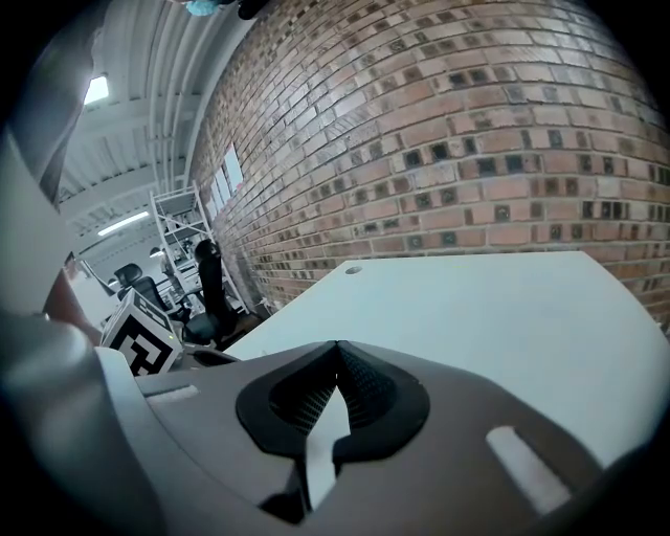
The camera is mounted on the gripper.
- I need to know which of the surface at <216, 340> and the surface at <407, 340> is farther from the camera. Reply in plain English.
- Of the two, the surface at <216, 340> and the surface at <407, 340>, the farther is the surface at <216, 340>.
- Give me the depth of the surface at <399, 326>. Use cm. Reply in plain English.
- From the lens, the surface at <399, 326> is about 23.7 centimeters away.
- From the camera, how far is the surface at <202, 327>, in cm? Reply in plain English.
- Seen from the camera, the surface at <202, 327> lies at a depth of 102.9 centimeters.
